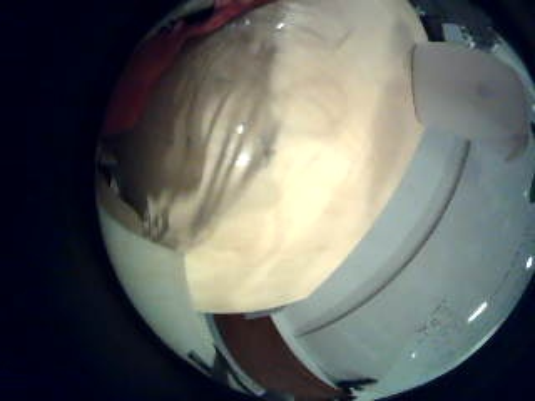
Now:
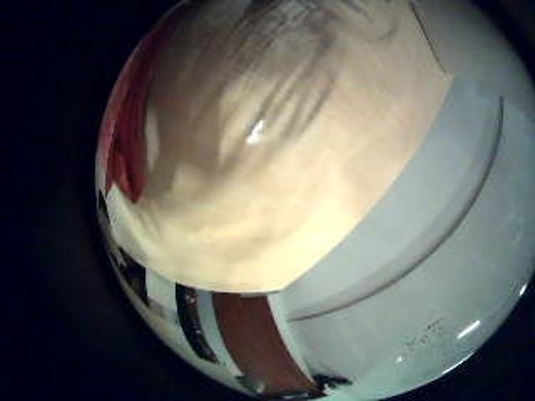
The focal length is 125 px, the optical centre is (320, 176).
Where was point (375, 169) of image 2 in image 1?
[381, 194]
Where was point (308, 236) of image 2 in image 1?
[344, 241]
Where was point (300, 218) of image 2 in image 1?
[345, 229]
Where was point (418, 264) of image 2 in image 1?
[412, 259]
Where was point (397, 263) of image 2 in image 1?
[393, 261]
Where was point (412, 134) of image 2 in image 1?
[399, 170]
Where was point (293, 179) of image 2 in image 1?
[350, 208]
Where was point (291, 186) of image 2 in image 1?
[348, 211]
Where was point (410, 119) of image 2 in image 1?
[399, 164]
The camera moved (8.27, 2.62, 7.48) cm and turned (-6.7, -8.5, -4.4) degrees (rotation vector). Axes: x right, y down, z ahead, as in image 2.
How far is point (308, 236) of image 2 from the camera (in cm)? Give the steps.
In image 1: (344, 241)
Lens distortion: too large to triangulate
Estimated depth ≈ 14.3 cm
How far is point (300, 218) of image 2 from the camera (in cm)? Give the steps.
In image 1: (345, 229)
Lens distortion: small
With the camera's turn undone = (345, 229) rotated by (6.7, 8.5, 4.4) degrees = (360, 217)
Shift in x = 360 - 300 = 60 px
Pixels from centre = 360 - 320 = 40 px
Depth = (focal length · move right - pixels from centre · move ahead) / shift = (125 · 8.27 - 40 · 7.48) / 60 = (1033.75 - 299.2) / 60 = 734.55 / 60 = 12.2 cm
